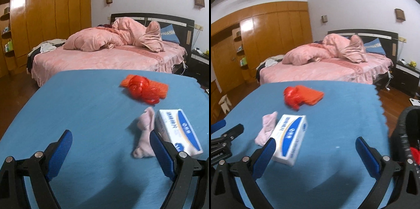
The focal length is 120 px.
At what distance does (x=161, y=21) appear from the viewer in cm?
154.8

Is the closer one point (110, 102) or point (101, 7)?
point (110, 102)

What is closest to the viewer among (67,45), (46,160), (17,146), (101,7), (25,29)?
(46,160)

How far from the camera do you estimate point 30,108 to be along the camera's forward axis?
0.270m

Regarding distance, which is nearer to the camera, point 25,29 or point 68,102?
point 68,102

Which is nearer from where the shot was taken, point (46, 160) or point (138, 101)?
point (46, 160)

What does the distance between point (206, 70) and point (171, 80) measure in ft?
5.155

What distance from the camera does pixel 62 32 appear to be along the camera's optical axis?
8.188ft

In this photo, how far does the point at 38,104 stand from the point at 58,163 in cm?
25.5

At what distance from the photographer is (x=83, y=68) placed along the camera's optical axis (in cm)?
57.5

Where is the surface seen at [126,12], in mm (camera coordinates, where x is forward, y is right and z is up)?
(2008, 464, 2126)

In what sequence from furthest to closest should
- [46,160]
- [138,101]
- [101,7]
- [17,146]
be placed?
[101,7]
[138,101]
[17,146]
[46,160]

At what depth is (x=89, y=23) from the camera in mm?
2885

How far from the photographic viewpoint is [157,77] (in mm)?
373

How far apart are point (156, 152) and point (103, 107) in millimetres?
183

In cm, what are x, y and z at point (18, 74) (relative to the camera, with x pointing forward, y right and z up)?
(213.9, -206.7, 69.5)

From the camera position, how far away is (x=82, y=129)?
21.3 cm

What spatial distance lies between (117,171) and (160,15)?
2.468m

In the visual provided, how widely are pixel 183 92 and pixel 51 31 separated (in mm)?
3110

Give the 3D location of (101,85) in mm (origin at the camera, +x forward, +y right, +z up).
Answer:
(341, -7, 55)

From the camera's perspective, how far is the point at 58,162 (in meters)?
0.079

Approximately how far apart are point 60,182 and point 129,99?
0.233 meters

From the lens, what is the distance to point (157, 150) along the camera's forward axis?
3.43 inches
